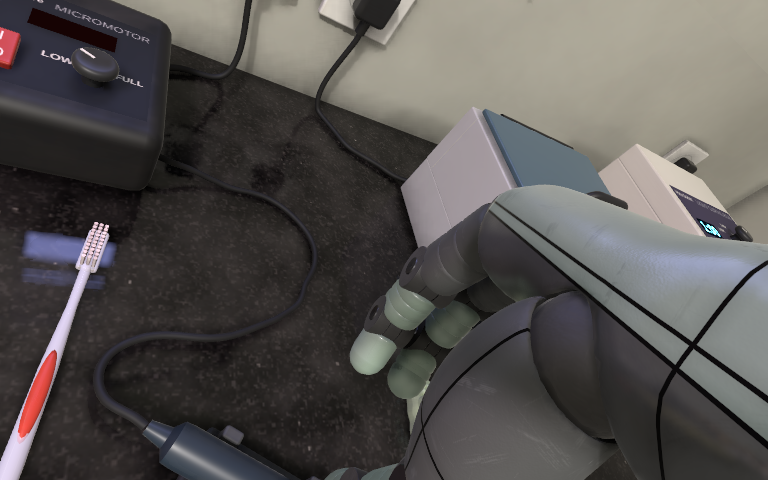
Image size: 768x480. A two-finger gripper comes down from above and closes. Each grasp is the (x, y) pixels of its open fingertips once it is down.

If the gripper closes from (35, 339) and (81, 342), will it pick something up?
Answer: No

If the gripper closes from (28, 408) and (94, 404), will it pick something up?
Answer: No

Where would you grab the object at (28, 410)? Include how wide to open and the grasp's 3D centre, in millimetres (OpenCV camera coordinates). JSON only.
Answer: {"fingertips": [[12, 396], [60, 400]], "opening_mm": 21, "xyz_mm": [-183, 84, 245]}

